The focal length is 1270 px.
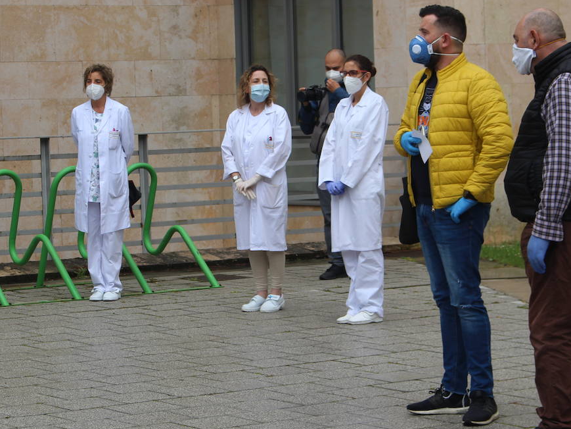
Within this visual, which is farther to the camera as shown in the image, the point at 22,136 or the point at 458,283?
the point at 22,136

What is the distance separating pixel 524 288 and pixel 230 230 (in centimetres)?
620

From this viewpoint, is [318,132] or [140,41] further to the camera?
[140,41]

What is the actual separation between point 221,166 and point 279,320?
458cm

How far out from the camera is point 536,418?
644cm

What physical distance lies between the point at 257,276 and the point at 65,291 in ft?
7.35

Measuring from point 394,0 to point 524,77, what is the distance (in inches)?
66.5

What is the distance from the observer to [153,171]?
38.2ft

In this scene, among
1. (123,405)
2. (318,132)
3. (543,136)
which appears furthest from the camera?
(318,132)

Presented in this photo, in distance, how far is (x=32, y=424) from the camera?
6.50 m

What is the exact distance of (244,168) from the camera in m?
10.4

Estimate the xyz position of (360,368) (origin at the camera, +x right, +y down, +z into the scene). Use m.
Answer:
(0.46, 0.94, 7.82)

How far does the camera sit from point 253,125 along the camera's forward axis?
10.3 m

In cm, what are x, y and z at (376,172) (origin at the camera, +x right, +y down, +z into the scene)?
(68, -31, 954)

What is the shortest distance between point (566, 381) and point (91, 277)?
6404 mm

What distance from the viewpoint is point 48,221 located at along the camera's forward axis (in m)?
11.5

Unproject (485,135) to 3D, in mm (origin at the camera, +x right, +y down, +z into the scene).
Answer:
(1002, -392, 6365)

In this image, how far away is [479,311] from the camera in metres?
6.48

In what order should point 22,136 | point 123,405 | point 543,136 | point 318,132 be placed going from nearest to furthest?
1. point 543,136
2. point 123,405
3. point 318,132
4. point 22,136

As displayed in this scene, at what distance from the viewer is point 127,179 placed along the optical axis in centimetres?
1095

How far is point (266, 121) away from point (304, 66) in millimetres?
6077

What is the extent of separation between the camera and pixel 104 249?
10875 millimetres

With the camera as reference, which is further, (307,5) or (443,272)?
(307,5)
